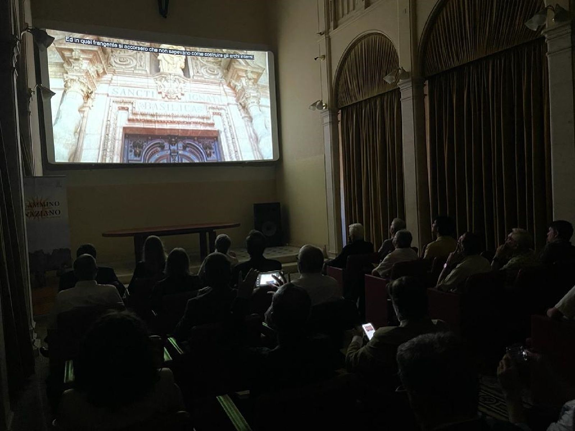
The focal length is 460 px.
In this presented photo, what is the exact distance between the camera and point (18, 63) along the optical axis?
19.6ft

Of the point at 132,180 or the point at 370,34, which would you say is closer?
the point at 370,34

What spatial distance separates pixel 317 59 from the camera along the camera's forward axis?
8.73 m

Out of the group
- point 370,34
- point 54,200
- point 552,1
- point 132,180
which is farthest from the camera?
point 132,180

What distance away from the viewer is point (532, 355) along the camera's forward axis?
1377mm

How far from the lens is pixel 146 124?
8.96 m

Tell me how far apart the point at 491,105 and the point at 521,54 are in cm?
64

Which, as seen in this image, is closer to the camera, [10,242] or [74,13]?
[10,242]

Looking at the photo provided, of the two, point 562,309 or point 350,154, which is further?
point 350,154

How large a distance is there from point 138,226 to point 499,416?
26.1 feet

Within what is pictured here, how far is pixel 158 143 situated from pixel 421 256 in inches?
222

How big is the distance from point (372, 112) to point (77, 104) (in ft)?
17.5

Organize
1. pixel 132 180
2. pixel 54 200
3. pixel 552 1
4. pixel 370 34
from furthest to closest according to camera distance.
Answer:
pixel 132 180 → pixel 370 34 → pixel 54 200 → pixel 552 1

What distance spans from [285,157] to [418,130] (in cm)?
419

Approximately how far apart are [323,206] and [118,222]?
13.5 ft

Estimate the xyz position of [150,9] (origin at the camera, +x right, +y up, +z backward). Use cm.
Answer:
(-281, 421, -931)

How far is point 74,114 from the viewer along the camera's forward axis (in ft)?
27.4

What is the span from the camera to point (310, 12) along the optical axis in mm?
8852

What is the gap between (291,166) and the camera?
9992mm

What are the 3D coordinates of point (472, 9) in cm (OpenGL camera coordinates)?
(225, 250, -554)

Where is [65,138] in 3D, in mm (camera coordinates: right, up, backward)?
(-4046, 1399, -8320)

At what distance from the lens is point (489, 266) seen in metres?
3.55

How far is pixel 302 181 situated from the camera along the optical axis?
962 cm
